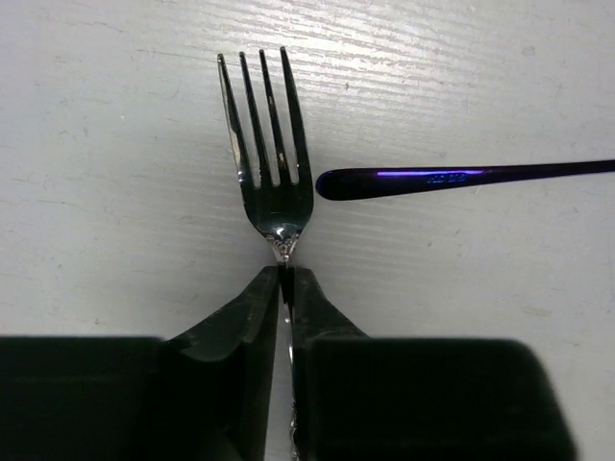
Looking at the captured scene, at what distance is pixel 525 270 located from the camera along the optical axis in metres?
0.150

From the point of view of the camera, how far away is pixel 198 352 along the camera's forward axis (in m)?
0.068

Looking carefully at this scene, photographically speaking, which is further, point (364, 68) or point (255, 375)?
point (364, 68)

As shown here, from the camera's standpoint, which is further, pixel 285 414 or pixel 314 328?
pixel 285 414

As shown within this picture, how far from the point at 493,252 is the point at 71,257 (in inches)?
6.56

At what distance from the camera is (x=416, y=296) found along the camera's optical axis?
0.501 feet

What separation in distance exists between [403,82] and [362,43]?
0.019 meters

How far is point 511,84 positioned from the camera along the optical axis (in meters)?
0.131

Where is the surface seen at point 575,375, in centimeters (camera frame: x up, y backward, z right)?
(-6.2, -16.3, 12.0)

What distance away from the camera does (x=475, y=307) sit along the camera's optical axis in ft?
0.507

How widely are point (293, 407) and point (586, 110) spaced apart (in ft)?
0.532

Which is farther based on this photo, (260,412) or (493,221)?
(493,221)

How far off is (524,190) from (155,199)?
0.456ft

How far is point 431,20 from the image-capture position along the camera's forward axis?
0.410ft

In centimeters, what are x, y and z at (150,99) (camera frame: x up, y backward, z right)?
(4.7, -13.2, -5.3)

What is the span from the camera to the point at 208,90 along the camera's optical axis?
13.1cm

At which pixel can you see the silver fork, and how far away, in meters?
[279, 206], 0.139 meters

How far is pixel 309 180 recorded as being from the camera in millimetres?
139
